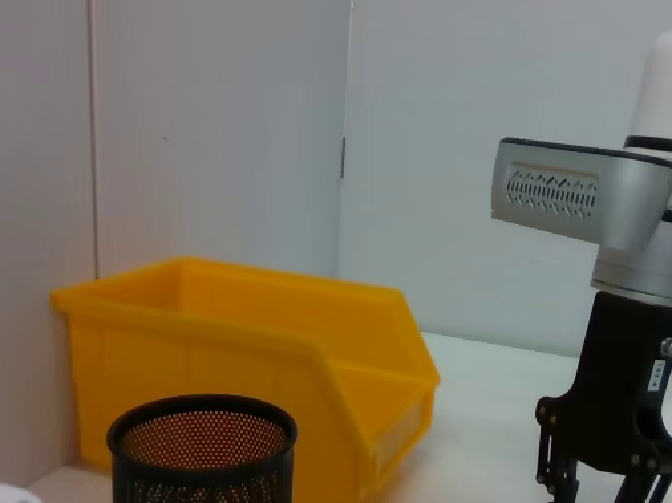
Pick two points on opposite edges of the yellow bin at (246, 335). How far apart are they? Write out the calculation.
Real size ≈ 23.9 cm
Edges: (72, 359), (431, 416)
Size in the image = sqrt((431 - 72)^2 + (416 - 359)^2) = 363 px
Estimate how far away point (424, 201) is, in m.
0.878
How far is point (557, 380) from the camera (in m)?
0.779
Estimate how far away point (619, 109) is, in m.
0.789
